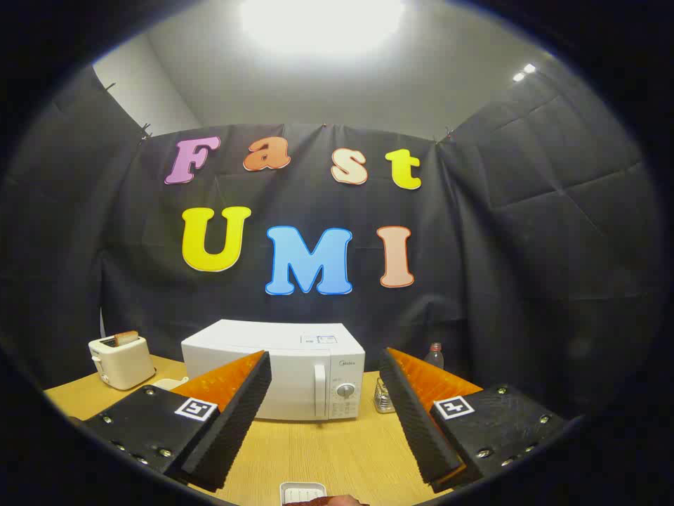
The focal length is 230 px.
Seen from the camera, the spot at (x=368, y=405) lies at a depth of 47.6 cm.
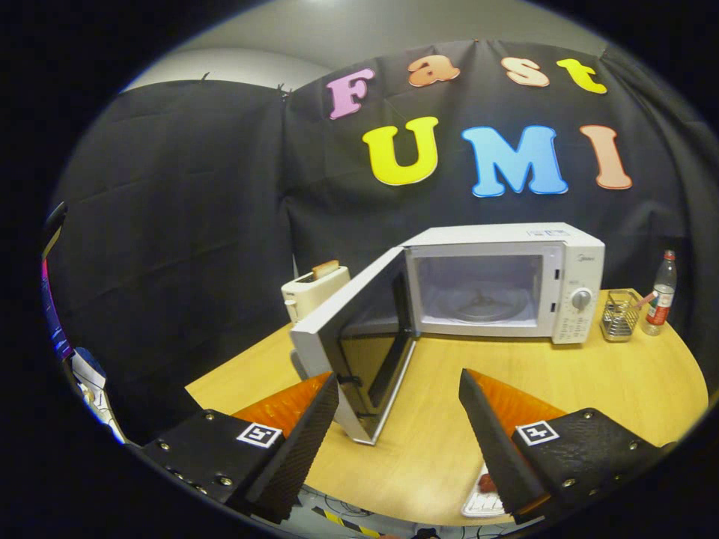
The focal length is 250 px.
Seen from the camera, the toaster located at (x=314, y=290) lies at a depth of 61.8 cm.
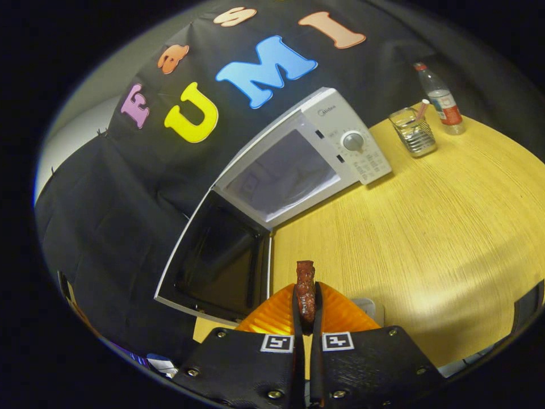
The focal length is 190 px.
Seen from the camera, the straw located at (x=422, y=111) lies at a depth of 21.5 cm.
